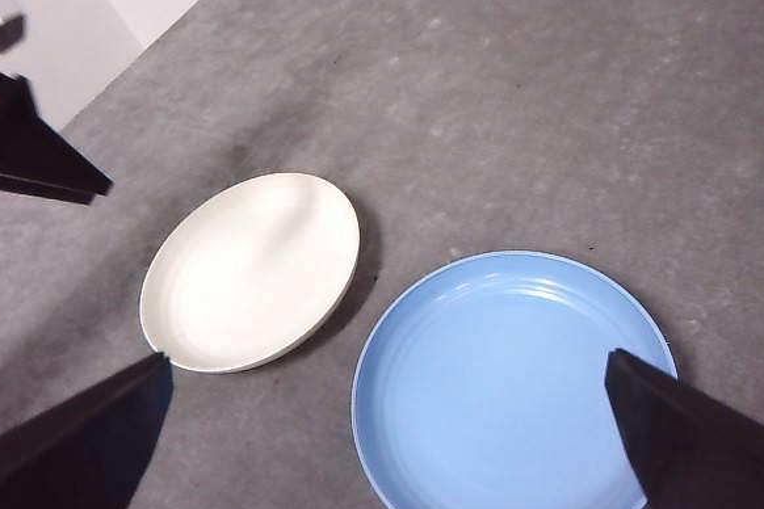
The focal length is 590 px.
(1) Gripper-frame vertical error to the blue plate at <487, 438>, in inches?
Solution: Down by 7.3 in
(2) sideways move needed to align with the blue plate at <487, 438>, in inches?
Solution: Right by 2.4 in
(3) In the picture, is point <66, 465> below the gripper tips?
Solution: Yes
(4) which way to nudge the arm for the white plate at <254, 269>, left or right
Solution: Left
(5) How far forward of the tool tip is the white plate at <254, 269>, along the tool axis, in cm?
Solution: 36.9 cm
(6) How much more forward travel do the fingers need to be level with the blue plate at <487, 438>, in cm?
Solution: 19.4 cm
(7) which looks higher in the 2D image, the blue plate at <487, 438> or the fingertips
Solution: The fingertips
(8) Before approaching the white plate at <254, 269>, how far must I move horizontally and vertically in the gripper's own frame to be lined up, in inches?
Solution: Left by 4.7 in / down by 6.0 in
